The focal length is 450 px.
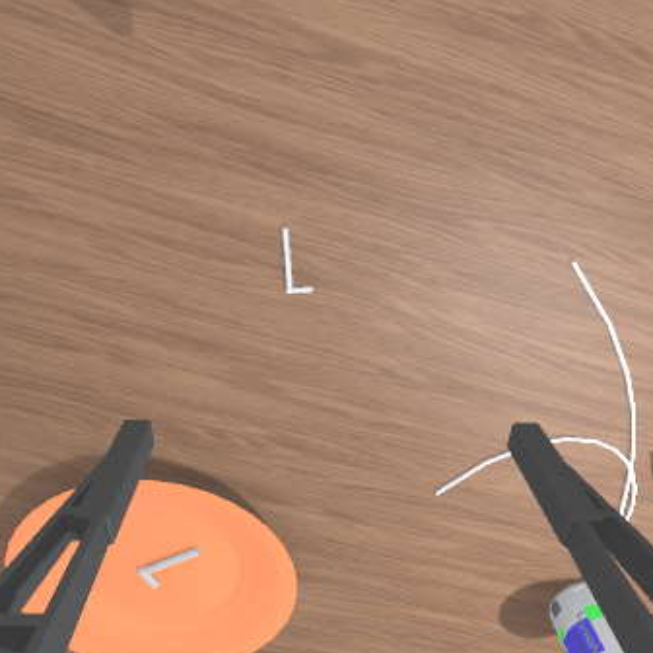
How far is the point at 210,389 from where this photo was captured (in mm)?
345

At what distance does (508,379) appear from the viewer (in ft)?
1.159

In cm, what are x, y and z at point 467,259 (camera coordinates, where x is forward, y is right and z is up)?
(30.4, 9.4, 4.7)

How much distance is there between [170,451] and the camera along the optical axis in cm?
37.2

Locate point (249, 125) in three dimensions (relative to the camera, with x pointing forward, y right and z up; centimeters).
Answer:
(25.6, -4.6, 12.1)

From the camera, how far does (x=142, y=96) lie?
245mm

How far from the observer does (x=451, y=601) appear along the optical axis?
0.476 m

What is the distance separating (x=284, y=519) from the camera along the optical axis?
16.31 inches

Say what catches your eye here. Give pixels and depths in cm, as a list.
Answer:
- plate [189,593]: 45.0 cm
- hex key [288,265]: 29.6 cm

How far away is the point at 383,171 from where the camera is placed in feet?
0.896

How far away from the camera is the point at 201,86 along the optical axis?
0.244m
